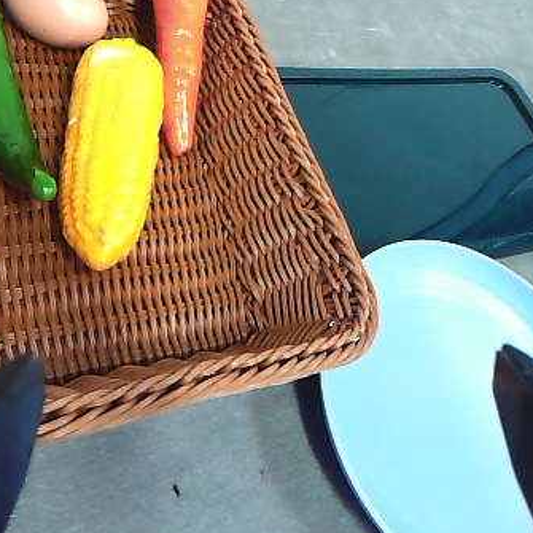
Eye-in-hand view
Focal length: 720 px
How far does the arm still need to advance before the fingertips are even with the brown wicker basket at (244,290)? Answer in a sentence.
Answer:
Projected onto the approach axis, the distance from the fingertips to the brown wicker basket comes to 23.9 centimeters.
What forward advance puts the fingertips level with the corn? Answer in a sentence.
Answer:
Looking down the gripper's axis, the fingertips are behind the corn by 24.7 centimeters.
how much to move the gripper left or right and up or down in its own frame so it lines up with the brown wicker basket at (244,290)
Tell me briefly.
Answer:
Shift 1.6 centimeters to the left and 11.2 centimeters down.
